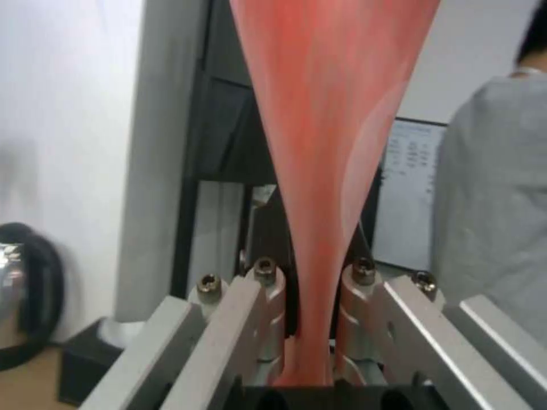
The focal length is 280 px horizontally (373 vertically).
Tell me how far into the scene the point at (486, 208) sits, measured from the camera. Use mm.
681 mm
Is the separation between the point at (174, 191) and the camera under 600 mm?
No
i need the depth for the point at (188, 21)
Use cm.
79.0 cm
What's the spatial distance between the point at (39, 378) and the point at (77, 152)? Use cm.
40.1 cm
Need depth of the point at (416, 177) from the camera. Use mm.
2170 mm
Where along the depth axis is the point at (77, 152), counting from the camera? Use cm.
69.3 cm
